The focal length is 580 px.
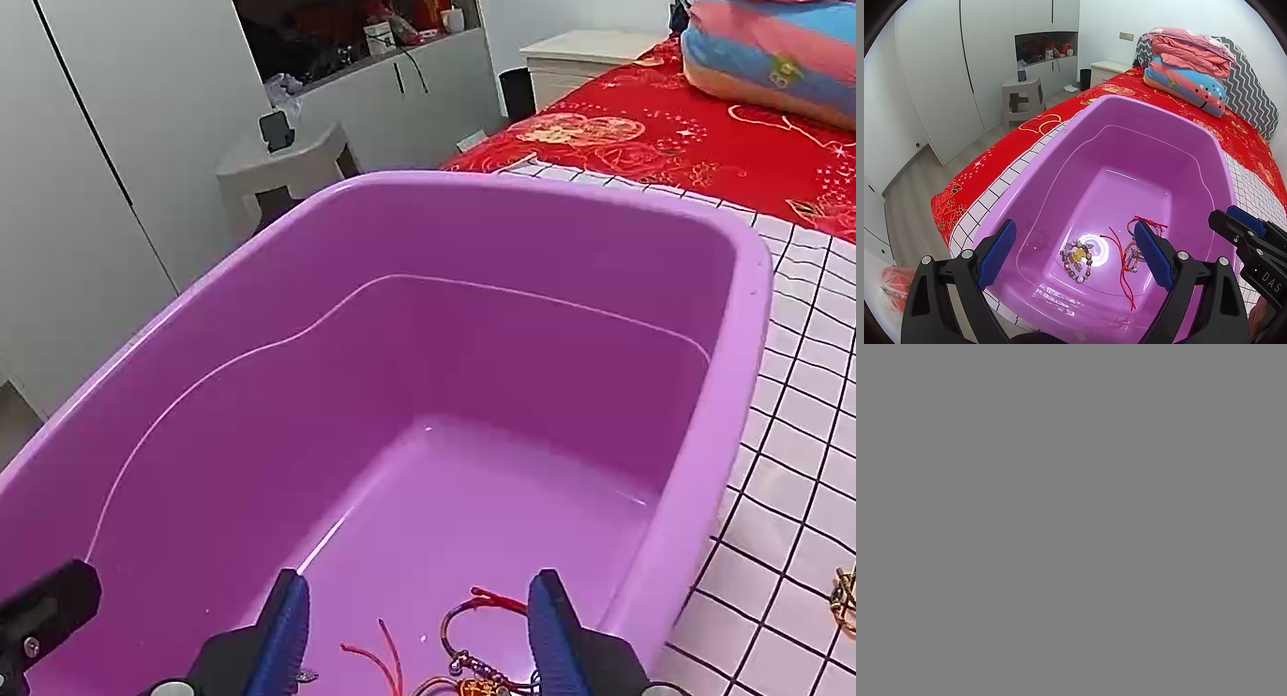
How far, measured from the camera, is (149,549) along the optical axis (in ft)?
0.869

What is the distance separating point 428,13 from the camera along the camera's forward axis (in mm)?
2058

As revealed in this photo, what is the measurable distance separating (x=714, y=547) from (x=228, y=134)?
1.590 m

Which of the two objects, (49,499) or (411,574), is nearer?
(49,499)

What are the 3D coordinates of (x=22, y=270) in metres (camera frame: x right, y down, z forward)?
(-1.007, -0.247, 1.184)

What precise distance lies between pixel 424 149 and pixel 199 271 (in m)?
0.967

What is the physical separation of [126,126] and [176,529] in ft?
4.497

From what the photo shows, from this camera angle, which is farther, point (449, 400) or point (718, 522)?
point (449, 400)

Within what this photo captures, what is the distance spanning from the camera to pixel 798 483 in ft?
1.046

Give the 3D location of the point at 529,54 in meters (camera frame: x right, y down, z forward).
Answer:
(0.312, -0.938, 1.630)

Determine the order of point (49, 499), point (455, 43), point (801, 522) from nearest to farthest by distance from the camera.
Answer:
1. point (49, 499)
2. point (801, 522)
3. point (455, 43)

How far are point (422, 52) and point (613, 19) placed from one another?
0.697 meters

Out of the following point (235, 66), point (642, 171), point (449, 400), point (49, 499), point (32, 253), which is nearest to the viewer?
point (49, 499)

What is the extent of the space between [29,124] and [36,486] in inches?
52.16

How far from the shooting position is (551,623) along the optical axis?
10.1 cm

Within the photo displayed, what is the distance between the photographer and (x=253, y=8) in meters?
1.675

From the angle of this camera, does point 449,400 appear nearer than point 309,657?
No

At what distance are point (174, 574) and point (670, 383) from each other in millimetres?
287

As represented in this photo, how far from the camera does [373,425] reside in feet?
1.300

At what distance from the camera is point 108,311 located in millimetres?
1405

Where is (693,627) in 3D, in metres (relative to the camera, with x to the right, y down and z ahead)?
(0.149, 0.148, 0.266)

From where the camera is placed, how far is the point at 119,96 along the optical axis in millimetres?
1235

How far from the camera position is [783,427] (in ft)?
1.168
